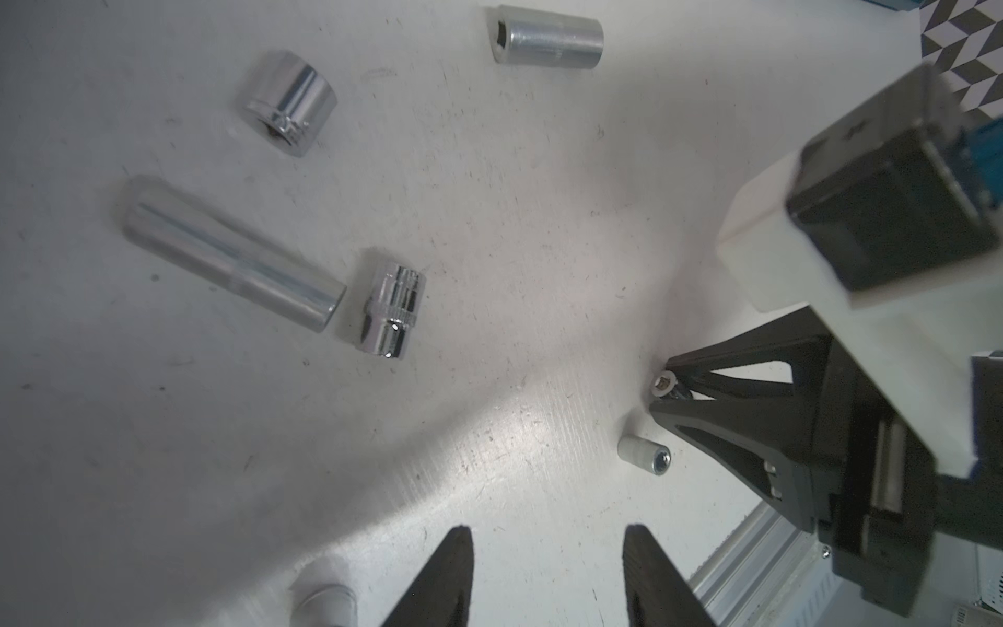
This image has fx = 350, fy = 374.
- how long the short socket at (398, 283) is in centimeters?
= 2.9
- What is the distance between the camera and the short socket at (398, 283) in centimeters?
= 11.5
